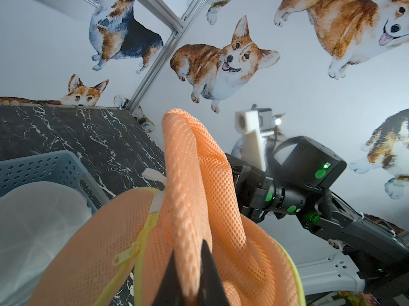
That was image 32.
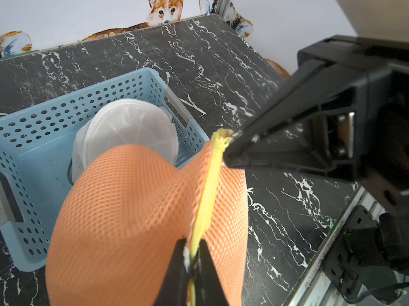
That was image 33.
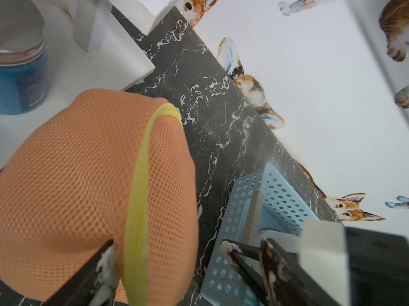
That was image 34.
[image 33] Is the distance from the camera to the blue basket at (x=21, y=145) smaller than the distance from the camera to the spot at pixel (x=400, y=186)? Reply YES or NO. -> NO.
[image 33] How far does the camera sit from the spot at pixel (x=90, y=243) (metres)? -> 0.117 m.
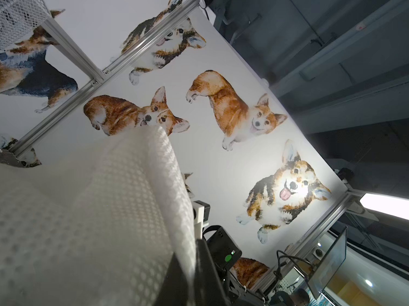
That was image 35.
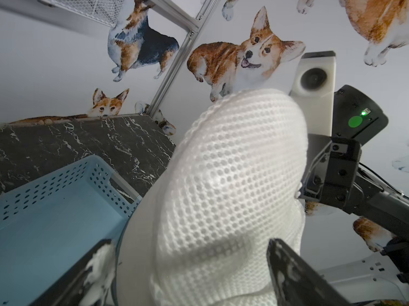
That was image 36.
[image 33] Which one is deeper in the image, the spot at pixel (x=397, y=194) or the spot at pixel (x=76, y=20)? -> The spot at pixel (x=76, y=20).
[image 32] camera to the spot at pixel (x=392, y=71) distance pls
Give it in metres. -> 0.563 m.
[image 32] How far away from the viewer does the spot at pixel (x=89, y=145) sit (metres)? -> 0.538 m.
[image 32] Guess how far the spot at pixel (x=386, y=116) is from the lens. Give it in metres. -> 0.583 m.
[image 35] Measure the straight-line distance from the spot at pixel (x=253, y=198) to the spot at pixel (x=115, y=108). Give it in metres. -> 0.678 m.
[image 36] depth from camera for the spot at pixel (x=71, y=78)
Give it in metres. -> 0.489 m.
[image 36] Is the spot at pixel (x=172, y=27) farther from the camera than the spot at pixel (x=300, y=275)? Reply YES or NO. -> YES.
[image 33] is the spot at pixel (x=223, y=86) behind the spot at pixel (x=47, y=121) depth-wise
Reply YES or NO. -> YES.
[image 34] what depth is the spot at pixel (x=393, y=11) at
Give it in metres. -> 0.338 m.
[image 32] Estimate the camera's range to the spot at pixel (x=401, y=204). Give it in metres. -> 0.605 m.
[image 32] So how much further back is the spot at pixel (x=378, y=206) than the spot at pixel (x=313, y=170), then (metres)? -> 0.324 m.
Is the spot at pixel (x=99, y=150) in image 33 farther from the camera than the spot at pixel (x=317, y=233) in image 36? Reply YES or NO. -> NO.
